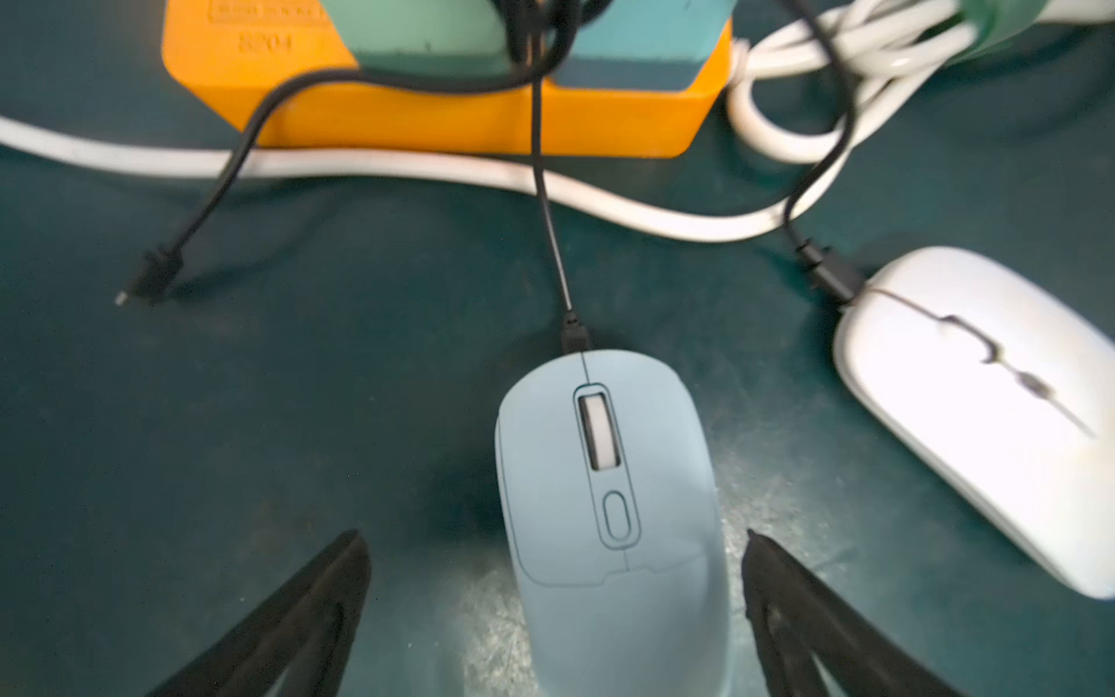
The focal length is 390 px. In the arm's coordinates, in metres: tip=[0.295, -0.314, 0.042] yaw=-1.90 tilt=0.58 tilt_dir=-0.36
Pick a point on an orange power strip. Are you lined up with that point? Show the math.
Orange power strip: pixel (482, 115)
Going straight down, the gripper lands at: (552, 558)
Offset right in the picture ≈ -0.020 m
Offset up in the picture ≈ 0.114 m
Picture right, in the arm's axes = (cos(yaw), sin(yaw)) = (cos(-1.90), sin(-1.90)) = (-0.323, -0.946)
Picture up, in the arm's axes = (-sin(yaw), cos(yaw)) = (0.946, -0.323)
Move = offset right × picture right + offset up × picture up = -0.020 × (-0.323, -0.946) + 0.114 × (0.946, -0.323) = (0.114, -0.018) m
Goal = tip + move = (0.295, -0.314) + (0.114, -0.018) = (0.409, -0.332) m
Distance to move = √(0.114² + (-0.018)²) = 0.115 m
Lined up (within 0.02 m)? 0.115 ≥ 0.02, so no
